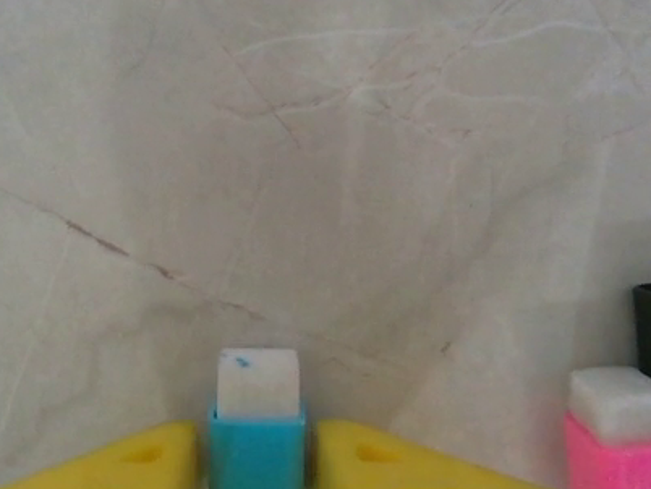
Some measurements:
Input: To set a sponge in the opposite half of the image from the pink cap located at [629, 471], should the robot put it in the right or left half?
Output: Left.
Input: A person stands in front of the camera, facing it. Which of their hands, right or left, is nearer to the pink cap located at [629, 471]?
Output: Left.
